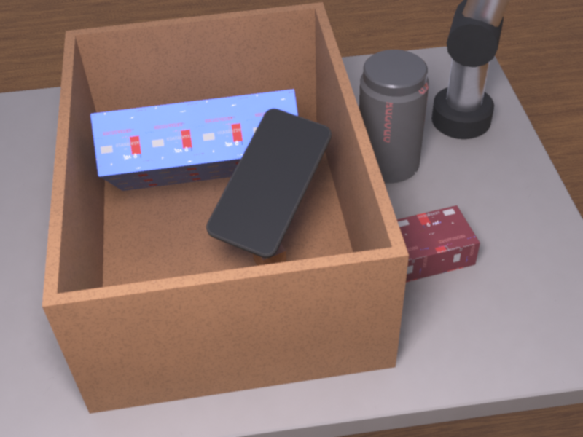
Work out how far the jar @ (395, 111) is from the camera's viewpoint. I need it in cm. A rough figure will do. Reply in plain English.
That's 86 cm.

Along the viewing direction, how far away is the box @ (180, 139) in cm? A rough figure will do. Reply in plain English.
The box @ (180, 139) sits about 79 cm away.

Find how much deeper the surface at (299, 99) is than the surface at (455, 227) in this image. I need it in cm. A rough figure will do. Reply in plain English.
I'd say 16 cm.

Depth ordering question: the surface at (114, 193) in front of the surface at (529, 305) relative to the camera? Reply YES or NO.
NO.

Looking at this photo, what's the depth of the phone @ (269, 183) in cm? A rough figure will do. Reply in plain English.
I'd estimate 76 cm.

